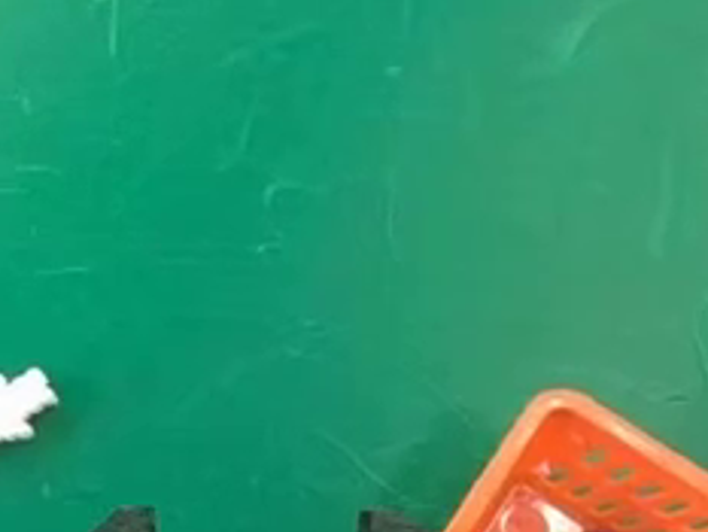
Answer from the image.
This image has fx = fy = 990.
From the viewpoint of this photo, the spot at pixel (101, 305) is 286 millimetres away.
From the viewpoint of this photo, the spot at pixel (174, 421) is 279 millimetres away.
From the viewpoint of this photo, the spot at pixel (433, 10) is 313 millimetres away.
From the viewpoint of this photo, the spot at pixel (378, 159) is 301 millimetres away.
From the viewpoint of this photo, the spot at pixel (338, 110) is 304 millimetres away.
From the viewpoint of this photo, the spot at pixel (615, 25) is 314 millimetres away.
